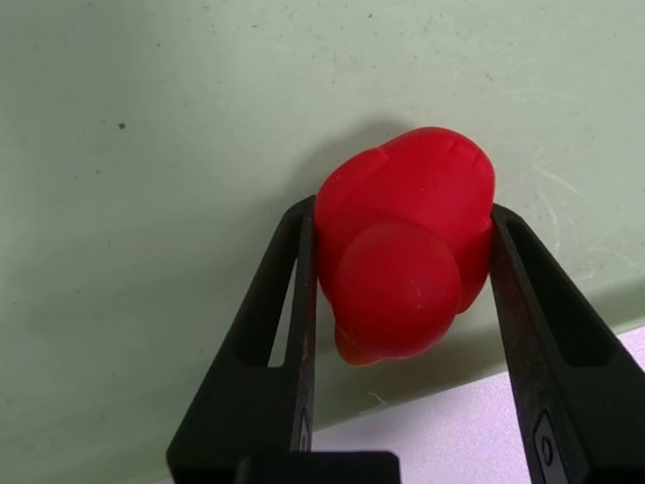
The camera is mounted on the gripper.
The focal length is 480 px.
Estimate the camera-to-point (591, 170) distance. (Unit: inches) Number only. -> 4.9
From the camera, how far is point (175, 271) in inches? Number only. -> 5.0
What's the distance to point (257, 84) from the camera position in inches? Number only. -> 4.7
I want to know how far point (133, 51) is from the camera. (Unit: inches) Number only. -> 4.6
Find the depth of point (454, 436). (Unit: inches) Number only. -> 5.3
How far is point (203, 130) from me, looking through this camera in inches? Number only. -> 4.8
